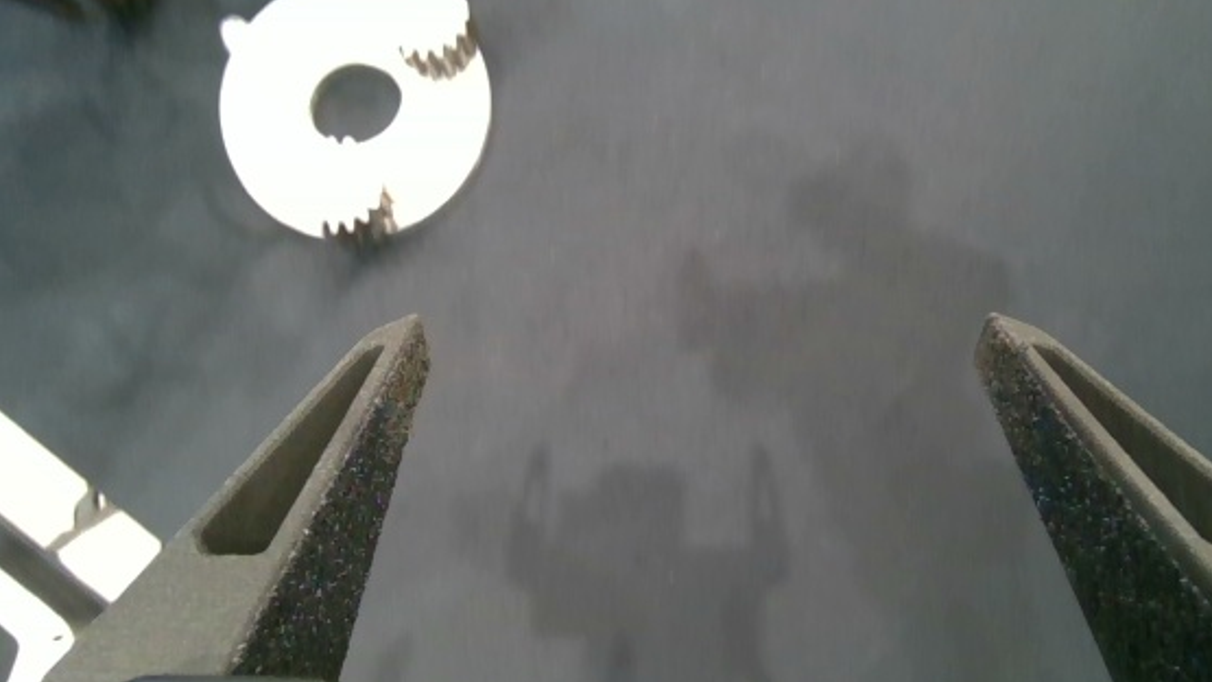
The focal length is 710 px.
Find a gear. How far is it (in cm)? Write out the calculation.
Pixel: (440, 31)
Endpoints: (405, 27), (472, 27)
Span in the image = 472 - 405 = 67 px
Actual span: about 3.5 cm
Distance = focal length * actual span / span in the image = 710 * 3.5 / 67 = 37.1 cm
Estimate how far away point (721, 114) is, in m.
0.368
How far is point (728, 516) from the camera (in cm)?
34.5
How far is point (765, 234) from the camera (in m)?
0.360
